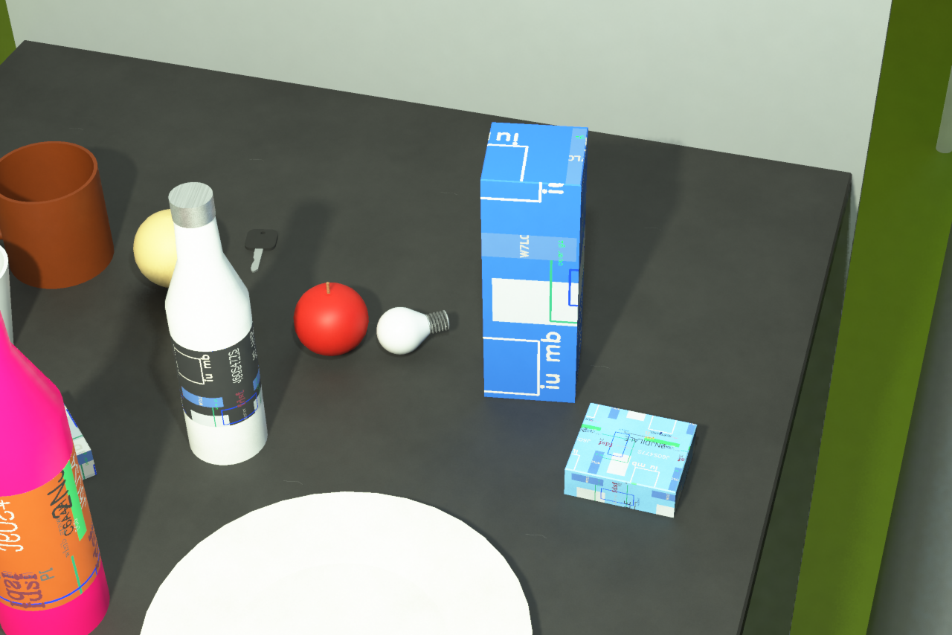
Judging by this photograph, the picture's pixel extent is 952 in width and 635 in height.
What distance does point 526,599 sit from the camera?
1180 millimetres

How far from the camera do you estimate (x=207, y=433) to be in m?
1.26

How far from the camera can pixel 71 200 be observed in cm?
139.9

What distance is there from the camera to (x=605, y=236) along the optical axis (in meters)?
1.49

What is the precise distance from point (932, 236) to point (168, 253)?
1764 mm

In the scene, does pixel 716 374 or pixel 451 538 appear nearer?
pixel 451 538

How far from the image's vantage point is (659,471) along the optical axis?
48.53 inches

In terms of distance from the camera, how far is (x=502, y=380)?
52.01 inches

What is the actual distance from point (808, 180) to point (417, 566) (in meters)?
0.58

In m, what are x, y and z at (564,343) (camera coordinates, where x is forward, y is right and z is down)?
(1.289, 0.067, 0.020)

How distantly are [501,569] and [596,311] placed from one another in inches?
12.10

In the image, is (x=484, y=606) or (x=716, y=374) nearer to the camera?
(x=484, y=606)

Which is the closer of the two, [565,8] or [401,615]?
[401,615]

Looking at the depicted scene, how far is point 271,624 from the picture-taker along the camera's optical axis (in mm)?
1162

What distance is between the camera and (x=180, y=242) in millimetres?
1168

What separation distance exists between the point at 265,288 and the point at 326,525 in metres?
0.29

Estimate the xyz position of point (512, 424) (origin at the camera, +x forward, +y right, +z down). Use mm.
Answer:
(1311, 28, 83)

